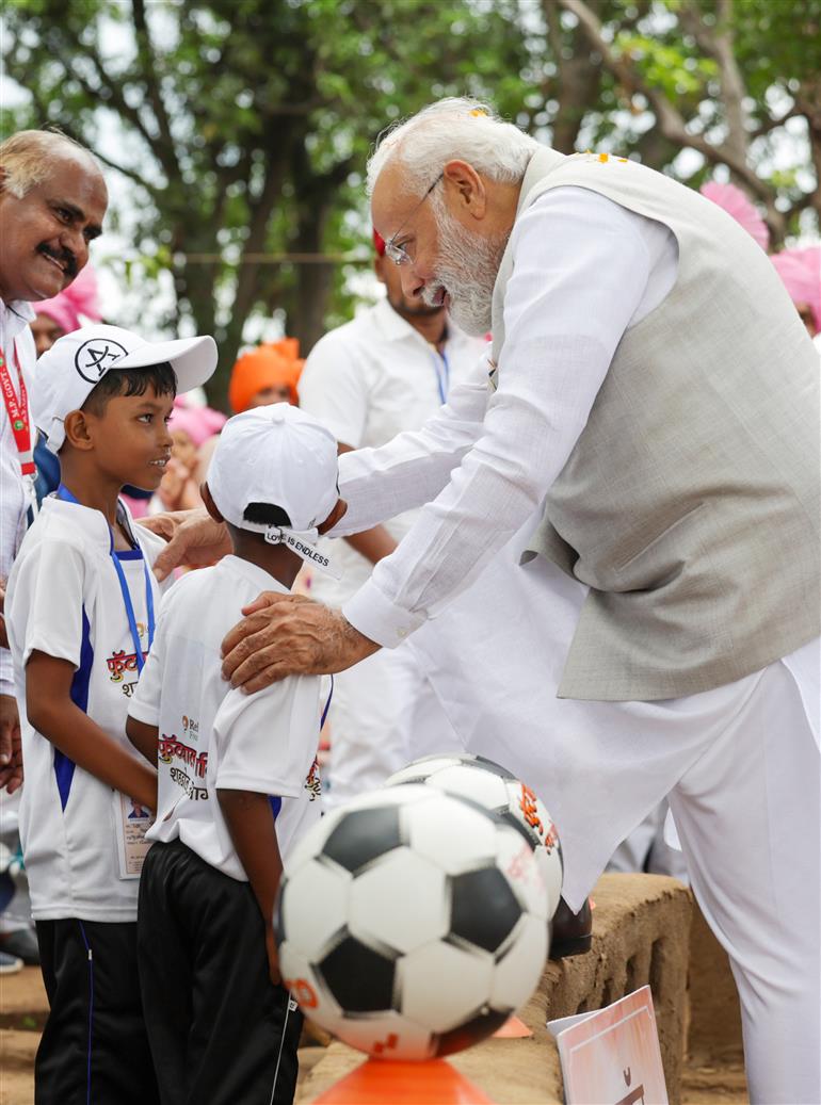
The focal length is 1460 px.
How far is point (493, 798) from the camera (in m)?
2.373
